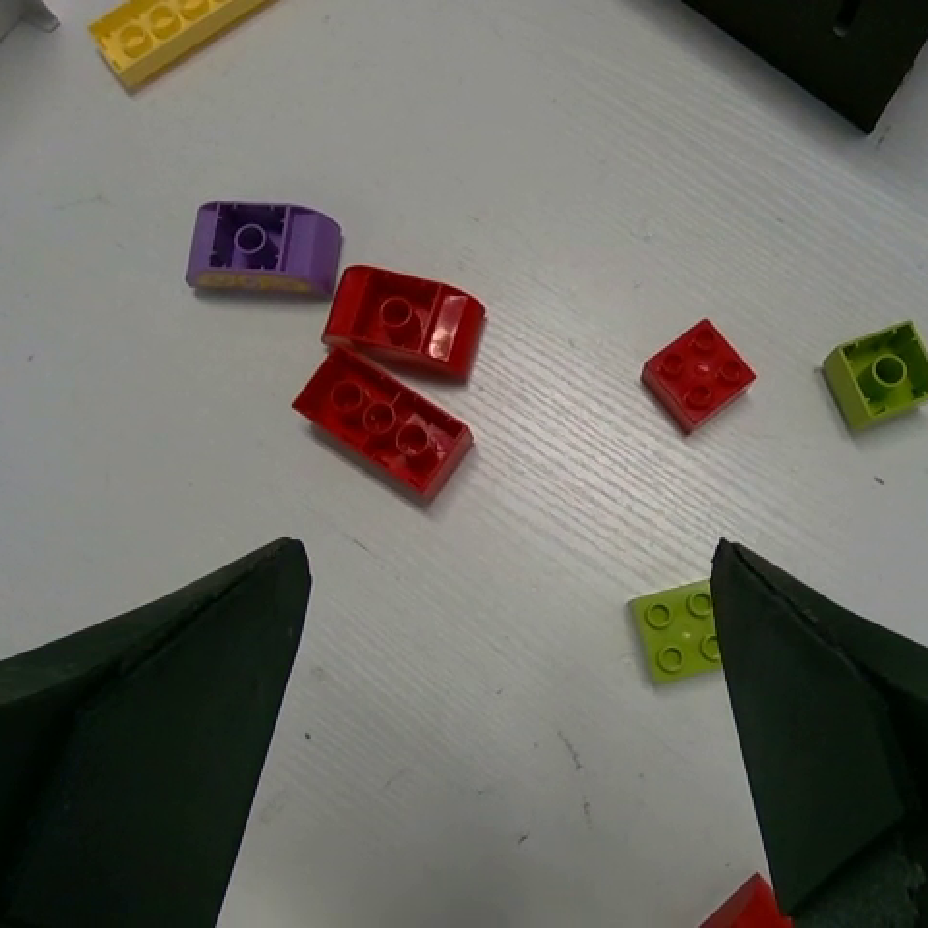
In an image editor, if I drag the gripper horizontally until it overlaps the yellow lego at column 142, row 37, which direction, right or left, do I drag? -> left
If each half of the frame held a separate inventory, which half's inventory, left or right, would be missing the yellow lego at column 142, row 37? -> right
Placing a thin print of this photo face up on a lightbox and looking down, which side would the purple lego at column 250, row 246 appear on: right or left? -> left
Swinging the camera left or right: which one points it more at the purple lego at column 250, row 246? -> left
